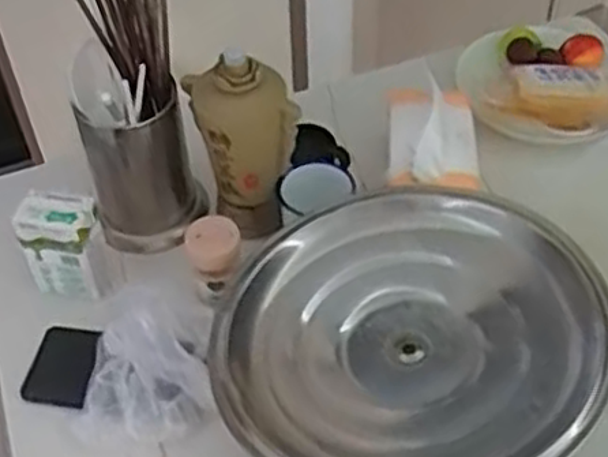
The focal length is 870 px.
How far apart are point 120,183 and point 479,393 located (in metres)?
0.383

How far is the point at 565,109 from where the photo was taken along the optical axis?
0.915 m

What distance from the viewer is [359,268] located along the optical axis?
759mm

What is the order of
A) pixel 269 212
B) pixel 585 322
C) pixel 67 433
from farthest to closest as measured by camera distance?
pixel 269 212 > pixel 67 433 > pixel 585 322

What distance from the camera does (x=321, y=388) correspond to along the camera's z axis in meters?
0.636

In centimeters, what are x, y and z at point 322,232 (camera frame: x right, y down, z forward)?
(1.6, 0.3, 76.9)

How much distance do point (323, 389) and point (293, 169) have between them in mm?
266

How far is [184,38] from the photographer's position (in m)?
1.612

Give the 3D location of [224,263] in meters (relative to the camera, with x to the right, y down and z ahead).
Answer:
(-0.071, 0.031, 0.774)

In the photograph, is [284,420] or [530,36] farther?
[530,36]

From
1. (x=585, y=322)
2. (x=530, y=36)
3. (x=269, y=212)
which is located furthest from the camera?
(x=530, y=36)

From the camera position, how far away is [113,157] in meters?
0.801

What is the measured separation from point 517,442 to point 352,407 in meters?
0.116

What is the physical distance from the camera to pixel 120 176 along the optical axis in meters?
0.820

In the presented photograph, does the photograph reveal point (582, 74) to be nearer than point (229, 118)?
No

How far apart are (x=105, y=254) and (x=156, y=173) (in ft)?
0.299

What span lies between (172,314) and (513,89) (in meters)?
0.451

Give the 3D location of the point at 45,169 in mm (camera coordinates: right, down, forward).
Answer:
(-278, -63, 926)

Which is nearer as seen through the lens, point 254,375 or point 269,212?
point 254,375

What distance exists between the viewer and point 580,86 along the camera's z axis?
0.925 m

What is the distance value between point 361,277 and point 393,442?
0.171m

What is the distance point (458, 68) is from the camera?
0.998 meters

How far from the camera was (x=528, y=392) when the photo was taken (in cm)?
64.6
